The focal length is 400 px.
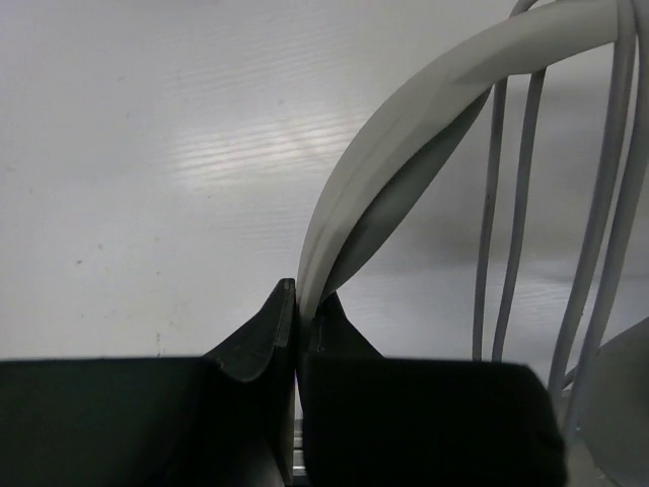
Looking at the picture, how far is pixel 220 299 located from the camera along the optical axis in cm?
32.9

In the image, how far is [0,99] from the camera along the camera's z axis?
0.310m

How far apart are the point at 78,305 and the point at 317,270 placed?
32.9 centimetres

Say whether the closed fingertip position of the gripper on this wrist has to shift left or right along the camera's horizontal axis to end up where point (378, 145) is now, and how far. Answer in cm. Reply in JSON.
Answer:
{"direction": "right", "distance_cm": 1.9}

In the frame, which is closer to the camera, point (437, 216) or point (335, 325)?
point (335, 325)

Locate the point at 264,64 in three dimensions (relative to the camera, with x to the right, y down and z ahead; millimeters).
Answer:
(-43, -130, 281)

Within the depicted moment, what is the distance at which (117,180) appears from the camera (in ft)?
1.033

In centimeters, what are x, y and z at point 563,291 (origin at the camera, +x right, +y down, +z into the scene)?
(17.7, 3.3, 29.3)

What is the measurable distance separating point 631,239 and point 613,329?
68 mm

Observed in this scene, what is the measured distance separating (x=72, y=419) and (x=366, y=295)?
286 mm

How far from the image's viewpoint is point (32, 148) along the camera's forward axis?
0.317 m

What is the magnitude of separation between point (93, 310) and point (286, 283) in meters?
0.279

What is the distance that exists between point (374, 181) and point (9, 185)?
1.183 ft

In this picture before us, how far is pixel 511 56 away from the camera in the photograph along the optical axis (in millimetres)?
91

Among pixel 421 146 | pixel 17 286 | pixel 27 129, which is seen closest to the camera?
pixel 421 146

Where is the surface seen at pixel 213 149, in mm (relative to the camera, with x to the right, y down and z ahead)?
(-84, -74, 300)

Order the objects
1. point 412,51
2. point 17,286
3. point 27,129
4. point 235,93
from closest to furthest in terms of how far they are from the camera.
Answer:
point 412,51 → point 235,93 → point 27,129 → point 17,286

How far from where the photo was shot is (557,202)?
278 mm

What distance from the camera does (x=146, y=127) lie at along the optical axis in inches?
11.89

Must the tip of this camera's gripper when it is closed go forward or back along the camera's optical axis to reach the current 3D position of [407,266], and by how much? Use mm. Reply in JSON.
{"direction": "forward", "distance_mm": 153}

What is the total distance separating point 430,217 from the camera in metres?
0.292

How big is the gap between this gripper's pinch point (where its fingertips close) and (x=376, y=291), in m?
0.169

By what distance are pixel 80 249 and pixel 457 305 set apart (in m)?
0.312

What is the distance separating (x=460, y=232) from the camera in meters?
0.292

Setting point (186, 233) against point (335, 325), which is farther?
point (186, 233)

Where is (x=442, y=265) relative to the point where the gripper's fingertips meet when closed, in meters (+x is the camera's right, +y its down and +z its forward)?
(0.095, -0.003, 0.150)
